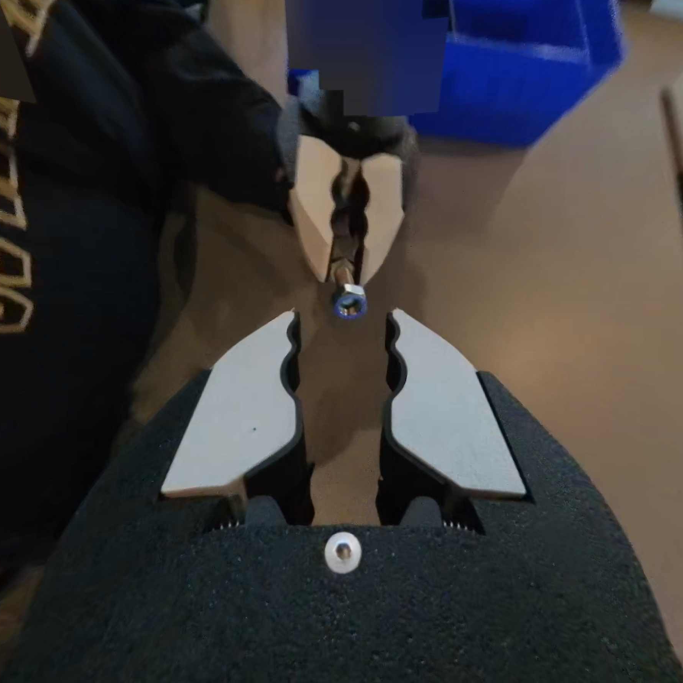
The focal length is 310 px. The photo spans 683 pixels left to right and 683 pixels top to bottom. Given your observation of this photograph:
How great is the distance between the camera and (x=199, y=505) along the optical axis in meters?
0.059

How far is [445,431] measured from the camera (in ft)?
0.238

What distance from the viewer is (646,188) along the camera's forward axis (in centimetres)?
36.8

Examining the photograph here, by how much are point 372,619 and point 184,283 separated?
0.962 feet

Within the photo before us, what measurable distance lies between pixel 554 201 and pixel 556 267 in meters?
0.083

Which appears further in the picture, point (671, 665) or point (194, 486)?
point (194, 486)

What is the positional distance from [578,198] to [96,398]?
508mm

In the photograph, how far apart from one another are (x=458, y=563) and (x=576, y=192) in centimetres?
45.1

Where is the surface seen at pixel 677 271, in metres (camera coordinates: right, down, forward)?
(0.384, -0.080, 0.349)

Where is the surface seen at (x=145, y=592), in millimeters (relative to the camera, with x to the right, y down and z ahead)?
(-28, 36, 44)

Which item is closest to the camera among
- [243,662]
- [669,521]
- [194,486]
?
[243,662]

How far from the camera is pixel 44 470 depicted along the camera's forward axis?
0.214m

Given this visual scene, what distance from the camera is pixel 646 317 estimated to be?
13.04 inches

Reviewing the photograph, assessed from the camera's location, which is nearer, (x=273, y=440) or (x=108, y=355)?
(x=273, y=440)

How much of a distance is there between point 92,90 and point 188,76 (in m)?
0.076

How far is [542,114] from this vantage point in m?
0.311

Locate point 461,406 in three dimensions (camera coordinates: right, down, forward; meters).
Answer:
(0.031, 0.017, 0.079)

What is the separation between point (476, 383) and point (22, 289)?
21.1 cm

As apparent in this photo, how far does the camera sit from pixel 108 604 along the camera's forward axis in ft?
0.150

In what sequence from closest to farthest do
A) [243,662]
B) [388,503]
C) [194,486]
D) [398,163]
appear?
[243,662] < [194,486] < [398,163] < [388,503]

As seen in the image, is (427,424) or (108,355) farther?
(108,355)

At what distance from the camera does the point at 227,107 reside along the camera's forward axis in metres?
0.249

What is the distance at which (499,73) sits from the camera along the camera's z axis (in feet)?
0.887
